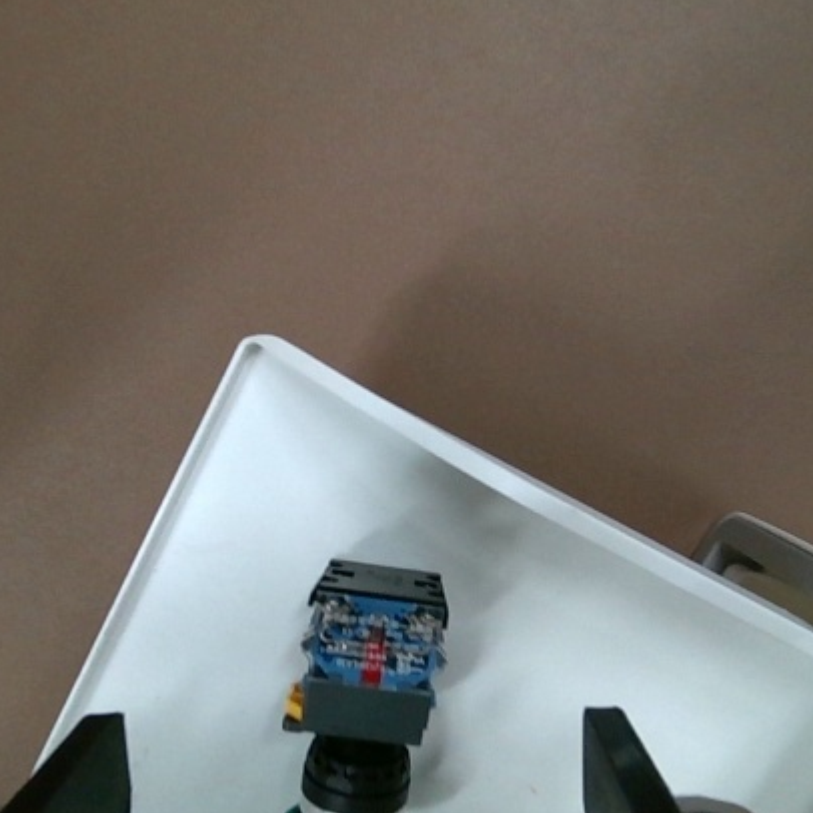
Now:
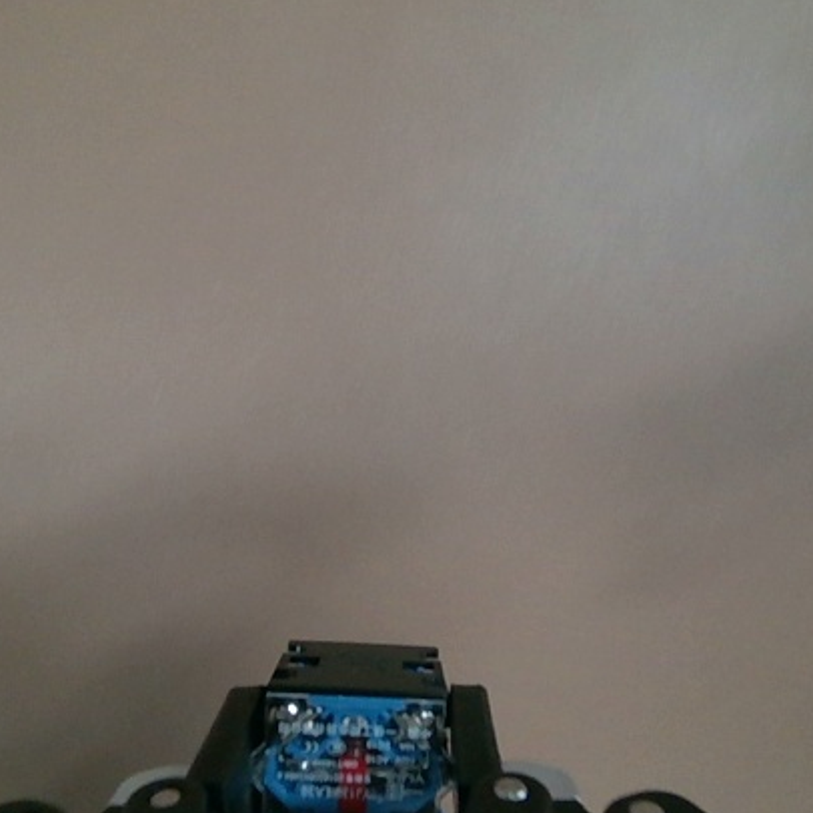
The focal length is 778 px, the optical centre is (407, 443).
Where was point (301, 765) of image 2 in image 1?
moved
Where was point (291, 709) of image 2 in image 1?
moved
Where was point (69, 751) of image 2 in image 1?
[35, 278]
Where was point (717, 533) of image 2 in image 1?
out of view
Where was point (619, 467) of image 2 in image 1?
out of view
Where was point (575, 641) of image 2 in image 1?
out of view
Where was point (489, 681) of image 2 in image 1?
[528, 30]
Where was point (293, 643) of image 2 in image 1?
moved
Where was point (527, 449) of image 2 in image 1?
out of view
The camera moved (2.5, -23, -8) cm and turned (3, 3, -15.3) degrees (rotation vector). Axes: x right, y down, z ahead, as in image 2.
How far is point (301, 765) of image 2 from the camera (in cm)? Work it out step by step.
Same point in image 1: it moved, so can't triangulate
Depth: about 13.6 cm
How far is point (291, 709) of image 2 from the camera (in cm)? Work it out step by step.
Same point in image 1: it moved, so can't triangulate
Depth: about 13.7 cm
